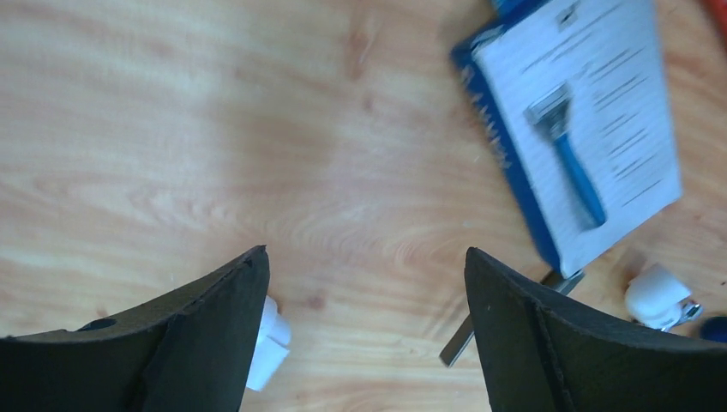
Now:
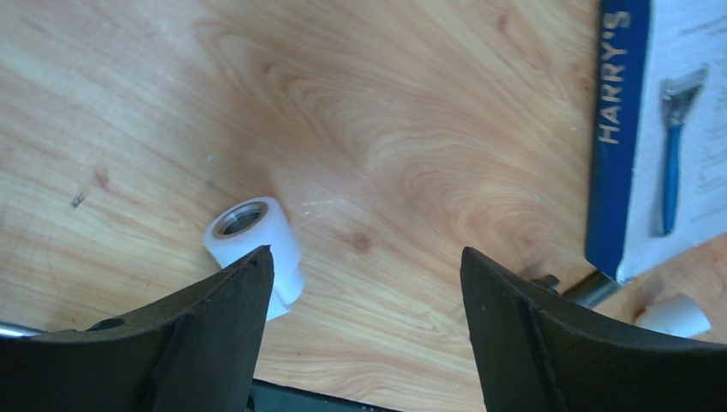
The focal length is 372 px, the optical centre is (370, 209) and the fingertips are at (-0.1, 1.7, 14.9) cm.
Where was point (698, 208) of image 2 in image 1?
[624, 192]
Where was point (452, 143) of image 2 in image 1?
[363, 207]
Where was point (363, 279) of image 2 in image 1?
[329, 329]
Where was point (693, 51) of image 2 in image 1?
[545, 77]
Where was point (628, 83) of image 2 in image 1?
[495, 120]
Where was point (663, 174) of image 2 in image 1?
[569, 178]
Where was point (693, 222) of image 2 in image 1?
[625, 205]
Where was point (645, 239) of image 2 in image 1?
[578, 235]
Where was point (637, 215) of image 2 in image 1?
[557, 219]
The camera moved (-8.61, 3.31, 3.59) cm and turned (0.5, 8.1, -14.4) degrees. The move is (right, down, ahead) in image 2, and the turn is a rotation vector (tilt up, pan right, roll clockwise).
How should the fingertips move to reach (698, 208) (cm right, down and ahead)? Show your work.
Match in image 1: (624, 192)
Lens distortion: small
Without the rotation = (624, 192) rotated by (-0.5, -8.1, 14.4) degrees = (550, 249)
Shift in x = 550 - 698 = -148 px
Pixels from centre = 550 - 370 = 180 px
Depth = (focal length · move right - pixels from centre · move ahead) / shift = (372 · (-8.61) - 180 · 3.59) / (-148) = (-3202.92 - 646.2) / (-148) = -3849.12 / (-148) = 26.0 cm
Right of the camera ≈ 23.3 cm
Down from the camera ≈ -0.1 cm
From the fingertips = (right, down, depth) - fingertips = (23.3, -0.1, 26.0) - (-0.1, 1.7, 14.9) = (23.4, -1.8, 11.1) cm
If I closed now, would that point be between the fingertips? no
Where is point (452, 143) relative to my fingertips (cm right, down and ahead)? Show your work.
Match in image 1: (363, 207)
Lens distortion: small
Without the rotation = (363, 207) rotated by (-0.5, -8.1, 14.4) degrees = (311, 202)
Shift in x = 311 - 452 = -141 px
Pixels from centre = 311 - 370 = -59 px
Depth = (focal length · move right - pixels from centre · move ahead) / shift = (372 · (-8.61) - (-59) · 3.59) / (-141) = (-3202.92 - (-211.81)) / (-141) = -2991.11 / (-141) = 21.2 cm
Right of the camera = (x - centre x) · depth / focal length = (452 - 370) · 21.2 / 372 = 4.7 cm
Down from the camera = (y - centre y) · depth / focal length = (143 - 209) · 21.2 / 372 = -3.8 cm
From the fingertips = (right, down, depth) - fingertips = (4.7, -3.8, 21.2) - (-0.1, 1.7, 14.9) = (4.8, -5.5, 6.3) cm
If I closed now, would that point be between the fingertips? no
